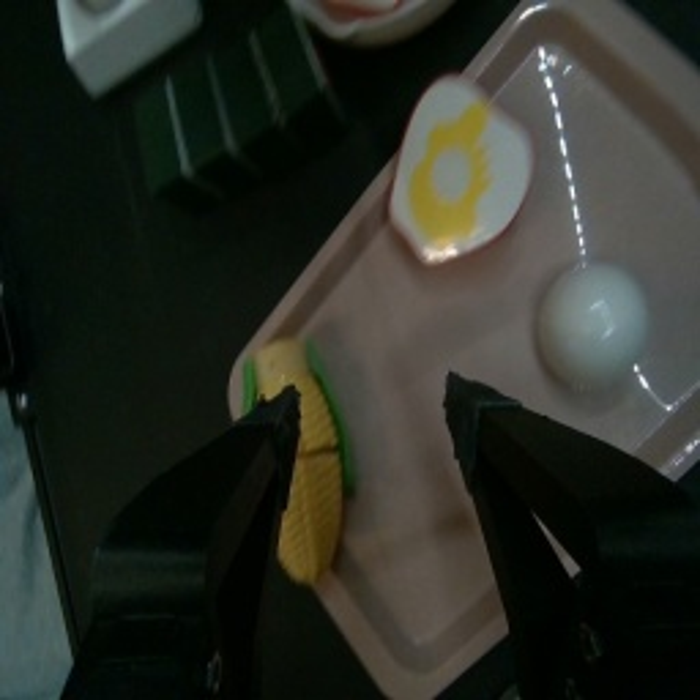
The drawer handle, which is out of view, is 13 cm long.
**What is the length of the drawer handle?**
The drawer handle is 13 cm long.

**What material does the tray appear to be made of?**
The tray appears to be made of smooth, glossy plastic.

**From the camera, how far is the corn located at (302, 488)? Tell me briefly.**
About 18.0 centimetres from the camera.

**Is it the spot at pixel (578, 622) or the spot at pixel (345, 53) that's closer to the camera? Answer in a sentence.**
It's the spot at pixel (578, 622).

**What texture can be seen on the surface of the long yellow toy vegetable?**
Rows of small bumps, like kernels

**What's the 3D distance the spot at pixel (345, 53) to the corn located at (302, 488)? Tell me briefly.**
Estimated: 16.4 centimetres.

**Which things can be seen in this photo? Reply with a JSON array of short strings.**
["pinkish tray", "toy corn", "toy fried egg", "white round object", "dark green block with pale lines", "white object in the top left corner", "part of a bowl", "black gripper fingers"]

